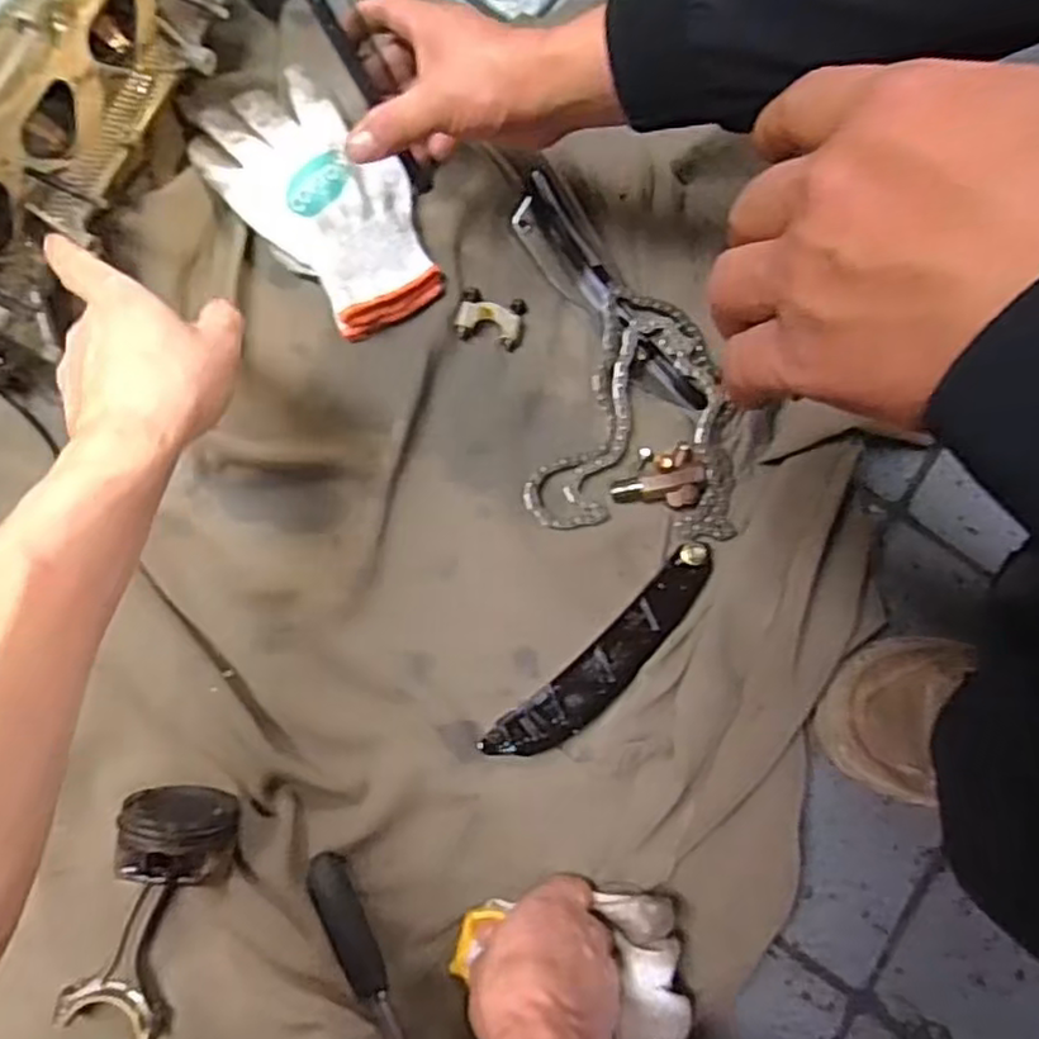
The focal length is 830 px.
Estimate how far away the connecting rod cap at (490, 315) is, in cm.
63.3
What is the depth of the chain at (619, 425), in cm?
62.4
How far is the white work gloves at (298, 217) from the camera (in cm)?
60.5
